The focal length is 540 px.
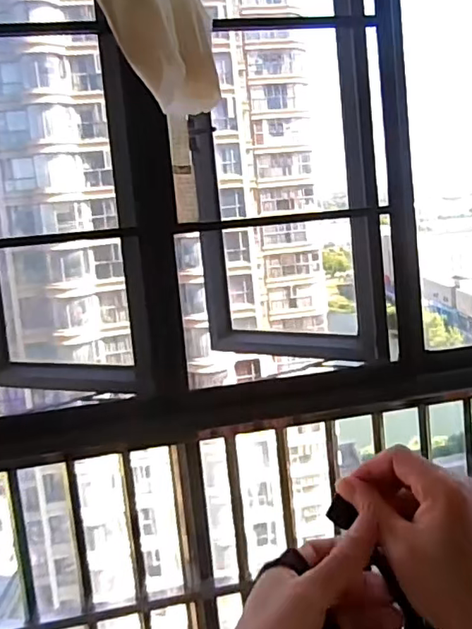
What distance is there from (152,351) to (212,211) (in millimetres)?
394

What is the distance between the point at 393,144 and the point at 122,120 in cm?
55.7

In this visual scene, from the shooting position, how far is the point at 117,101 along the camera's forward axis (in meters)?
1.08

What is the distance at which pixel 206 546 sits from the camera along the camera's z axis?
47.04 inches

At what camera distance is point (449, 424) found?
1178mm

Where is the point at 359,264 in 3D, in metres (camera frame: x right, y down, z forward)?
(0.277, -0.114, 1.182)

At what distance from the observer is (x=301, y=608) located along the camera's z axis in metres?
0.32

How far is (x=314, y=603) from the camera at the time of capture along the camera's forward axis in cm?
32.0

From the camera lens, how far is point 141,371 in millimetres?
1220

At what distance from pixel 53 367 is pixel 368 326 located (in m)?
0.78

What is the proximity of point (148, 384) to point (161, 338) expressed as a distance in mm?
118

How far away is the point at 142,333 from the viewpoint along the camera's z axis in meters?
1.19

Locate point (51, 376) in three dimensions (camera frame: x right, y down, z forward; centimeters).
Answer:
(-43.1, 13.5, 141.6)

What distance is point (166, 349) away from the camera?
1.14m

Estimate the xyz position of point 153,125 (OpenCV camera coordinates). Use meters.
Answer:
(-0.157, -0.370, 1.046)

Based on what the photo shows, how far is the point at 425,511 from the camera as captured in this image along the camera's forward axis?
331 millimetres
